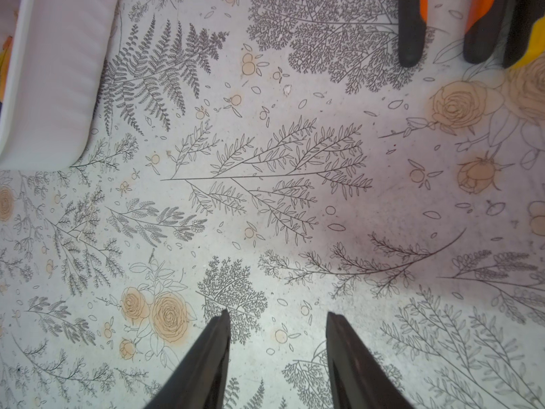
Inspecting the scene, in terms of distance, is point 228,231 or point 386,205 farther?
point 228,231

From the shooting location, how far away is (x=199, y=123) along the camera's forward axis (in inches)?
7.53

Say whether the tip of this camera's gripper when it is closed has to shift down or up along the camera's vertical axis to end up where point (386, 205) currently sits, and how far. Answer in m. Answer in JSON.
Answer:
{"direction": "up", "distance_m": 0.049}

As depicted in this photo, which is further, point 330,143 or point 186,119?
point 186,119

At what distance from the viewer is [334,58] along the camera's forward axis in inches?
6.16

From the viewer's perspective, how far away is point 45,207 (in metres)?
0.253

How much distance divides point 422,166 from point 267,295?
0.428 feet

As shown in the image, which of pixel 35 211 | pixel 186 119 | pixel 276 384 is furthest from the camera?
pixel 35 211

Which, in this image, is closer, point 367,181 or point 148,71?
point 367,181

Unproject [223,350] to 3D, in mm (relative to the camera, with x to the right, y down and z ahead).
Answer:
(-18, 52, 88)

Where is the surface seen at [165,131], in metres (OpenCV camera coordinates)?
(-0.094, -0.060, 0.202)

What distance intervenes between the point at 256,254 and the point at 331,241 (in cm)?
5.6

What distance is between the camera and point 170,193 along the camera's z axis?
0.199 metres

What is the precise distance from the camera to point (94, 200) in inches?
9.01

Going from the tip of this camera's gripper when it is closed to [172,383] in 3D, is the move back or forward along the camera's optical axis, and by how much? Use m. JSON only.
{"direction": "back", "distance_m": 0.031}

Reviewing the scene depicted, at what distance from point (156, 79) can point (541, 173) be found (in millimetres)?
278

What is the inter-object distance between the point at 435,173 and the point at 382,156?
0.103 ft

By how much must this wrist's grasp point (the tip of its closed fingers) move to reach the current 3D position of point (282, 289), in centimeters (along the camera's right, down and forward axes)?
(0.5, 0.8, 7.0)

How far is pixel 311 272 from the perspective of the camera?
16.0 centimetres

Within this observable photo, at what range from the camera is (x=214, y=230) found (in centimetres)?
18.5

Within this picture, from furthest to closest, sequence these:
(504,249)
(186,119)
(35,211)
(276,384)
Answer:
(35,211), (186,119), (276,384), (504,249)

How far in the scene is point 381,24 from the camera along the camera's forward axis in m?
0.147

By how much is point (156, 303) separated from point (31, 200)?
199 mm

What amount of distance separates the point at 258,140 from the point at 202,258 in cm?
9.8

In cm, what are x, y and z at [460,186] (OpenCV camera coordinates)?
(11.0, -1.0, 13.3)

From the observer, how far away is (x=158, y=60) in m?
0.207

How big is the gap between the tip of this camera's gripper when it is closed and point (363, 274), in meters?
0.078
